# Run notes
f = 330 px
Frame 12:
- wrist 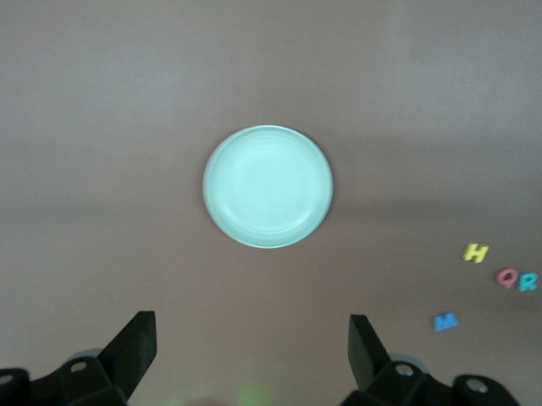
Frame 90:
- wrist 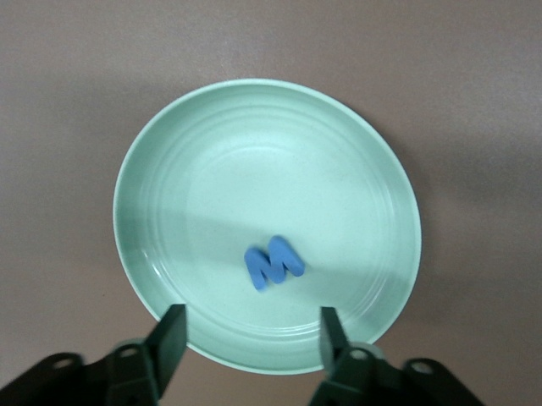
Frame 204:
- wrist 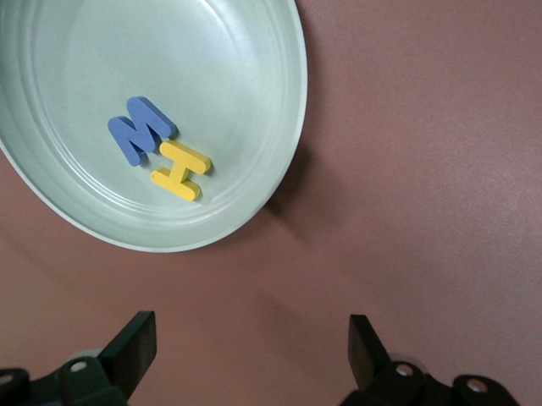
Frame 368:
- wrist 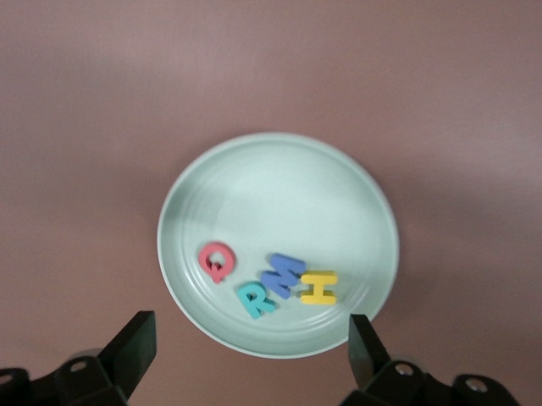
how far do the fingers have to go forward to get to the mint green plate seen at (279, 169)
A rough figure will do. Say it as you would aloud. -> Twelve centimetres.
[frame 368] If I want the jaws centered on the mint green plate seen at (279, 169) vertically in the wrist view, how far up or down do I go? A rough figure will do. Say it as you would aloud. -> Eight centimetres up.
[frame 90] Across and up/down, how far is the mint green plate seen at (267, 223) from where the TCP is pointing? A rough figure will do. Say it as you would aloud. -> One centimetre right; four centimetres up.
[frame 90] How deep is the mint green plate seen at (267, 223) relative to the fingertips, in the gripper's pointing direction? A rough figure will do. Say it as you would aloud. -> Seven centimetres.
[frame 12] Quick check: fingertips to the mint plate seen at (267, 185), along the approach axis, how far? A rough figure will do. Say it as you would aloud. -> Thirty-eight centimetres.
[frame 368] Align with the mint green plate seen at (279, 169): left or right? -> Right.
